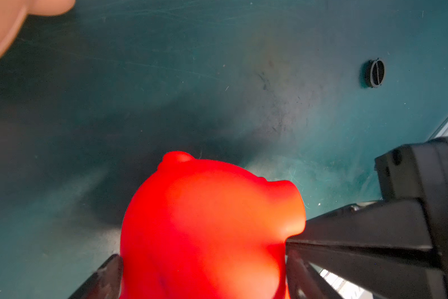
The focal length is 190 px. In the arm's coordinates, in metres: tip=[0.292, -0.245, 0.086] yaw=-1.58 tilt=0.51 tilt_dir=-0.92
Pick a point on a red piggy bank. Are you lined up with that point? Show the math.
Red piggy bank: pixel (208, 222)
Spot straight below the gripper: (203, 248)
Offset right in the image: about 0.001 m
Offset up in the image: about 0.014 m
Image right, in the arm's axes = (cos(yaw), sin(yaw)) = (cos(-1.58), sin(-1.58)) = (-0.009, -1.000)
Image up, in the arm's axes = (-sin(yaw), cos(yaw)) = (1.000, -0.009)
Move = offset right * image right + offset up * image up = 0.001 * (-0.009, -1.000) + 0.014 * (1.000, -0.009) = (0.014, -0.001) m
Target = tip + move = (0.292, -0.245) + (0.014, -0.001) = (0.306, -0.246) m
Distance to move = sqrt(0.014^2 + (-0.001)^2) = 0.014 m
Lined up (within 0.02 m)? 0.014 < 0.02, so yes
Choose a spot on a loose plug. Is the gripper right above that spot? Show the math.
Loose plug: pixel (375, 72)
Spot straight below the gripper: (203, 248)
Offset right in the image: about 0.276 m
Offset up in the image: about 0.106 m
Image right, in the arm's axes = (cos(yaw), sin(yaw)) = (cos(-1.58), sin(-1.58)) = (-0.009, -1.000)
Image up, in the arm's axes = (-sin(yaw), cos(yaw)) = (1.000, -0.009)
Move = offset right * image right + offset up * image up = 0.276 * (-0.009, -1.000) + 0.106 * (1.000, -0.009) = (0.104, -0.277) m
Target = tip + move = (0.292, -0.245) + (0.104, -0.277) = (0.396, -0.522) m
Distance to move = sqrt(0.104^2 + (-0.277)^2) = 0.296 m
Lined up (within 0.02 m)? 0.296 >= 0.02, so no
